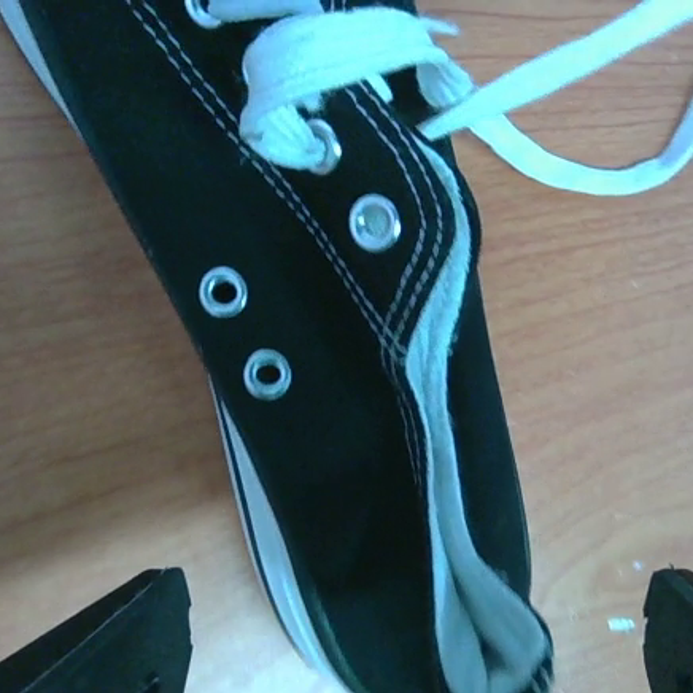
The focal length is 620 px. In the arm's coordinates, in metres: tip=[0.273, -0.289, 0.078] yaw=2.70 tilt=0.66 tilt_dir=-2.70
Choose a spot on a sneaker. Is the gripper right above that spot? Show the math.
Sneaker: pixel (301, 213)
Going straight down, the gripper lands at: (344, 564)
Error right in the image ≈ -0.012 m
Error up in the image ≈ 0.067 m
Image right, in the arm's axes = (cos(yaw), sin(yaw)) = (cos(2.70), sin(2.70)) = (-0.904, 0.427)
Image up, in the arm's axes = (-sin(yaw), cos(yaw)) = (-0.427, -0.904)
Move = error right × image right + error up × image up = -0.012 × (-0.904, 0.427) + 0.067 × (-0.427, -0.904) = (-0.018, -0.066) m
Goal = tip + move = (0.273, -0.289) + (-0.018, -0.066) = (0.255, -0.355) m
Length of the move = √((-0.018)² + (-0.066)²) = 0.068 m
Lined up (within 0.02 m)? 0.068 ≥ 0.02, so no
